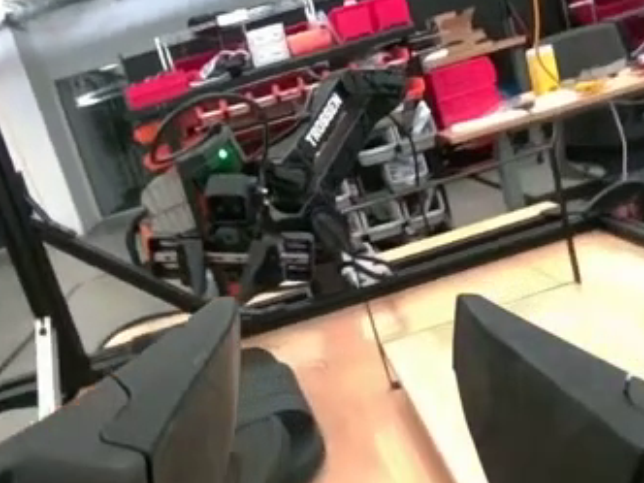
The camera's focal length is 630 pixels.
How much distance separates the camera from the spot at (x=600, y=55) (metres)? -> The depth is 2.915 metres.
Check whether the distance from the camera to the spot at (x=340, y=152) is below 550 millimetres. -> no
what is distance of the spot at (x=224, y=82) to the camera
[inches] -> Its depth is about 90.3 inches.
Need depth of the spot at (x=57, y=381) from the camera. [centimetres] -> I'd say 75.6 centimetres.
